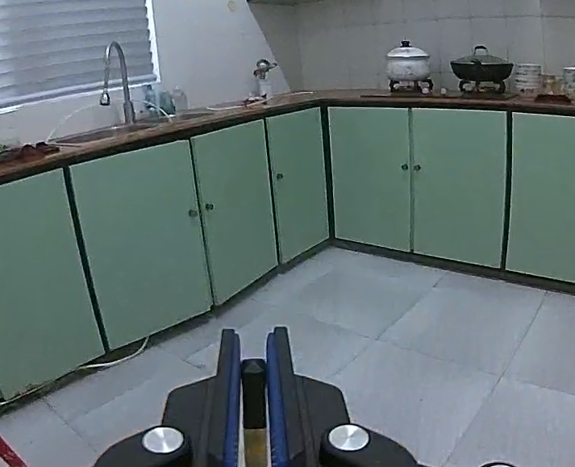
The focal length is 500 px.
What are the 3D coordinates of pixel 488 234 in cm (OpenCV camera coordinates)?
(89.2, 0.9, 207.5)

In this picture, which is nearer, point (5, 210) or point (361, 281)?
point (5, 210)

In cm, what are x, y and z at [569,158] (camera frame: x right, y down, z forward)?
(112.5, -28.4, 172.1)

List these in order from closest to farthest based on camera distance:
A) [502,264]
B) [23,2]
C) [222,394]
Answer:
[222,394], [23,2], [502,264]

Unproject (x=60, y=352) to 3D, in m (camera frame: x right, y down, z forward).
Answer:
(-0.764, 0.410, 1.522)

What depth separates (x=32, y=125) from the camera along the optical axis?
1.82 meters

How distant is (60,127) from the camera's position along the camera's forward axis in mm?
1923

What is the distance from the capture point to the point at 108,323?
5.444ft

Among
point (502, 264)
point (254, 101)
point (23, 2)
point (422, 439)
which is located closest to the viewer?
point (422, 439)

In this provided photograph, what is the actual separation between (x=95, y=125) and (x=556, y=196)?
78.66 inches

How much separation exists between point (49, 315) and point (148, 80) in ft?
4.18

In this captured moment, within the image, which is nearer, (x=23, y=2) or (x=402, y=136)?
(x=23, y=2)

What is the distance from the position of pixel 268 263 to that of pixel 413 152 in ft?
2.72

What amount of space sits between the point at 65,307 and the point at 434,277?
157.4 cm

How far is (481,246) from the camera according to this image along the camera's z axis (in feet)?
6.96

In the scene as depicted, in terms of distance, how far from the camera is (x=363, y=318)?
1.92 metres

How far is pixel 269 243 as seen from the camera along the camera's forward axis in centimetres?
223.9

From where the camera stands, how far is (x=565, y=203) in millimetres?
1791

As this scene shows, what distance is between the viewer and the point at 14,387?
1398 mm

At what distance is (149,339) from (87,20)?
1413mm

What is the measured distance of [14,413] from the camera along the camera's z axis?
4.604 feet

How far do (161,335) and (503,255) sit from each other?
4.910 ft

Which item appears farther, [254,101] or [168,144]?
[254,101]
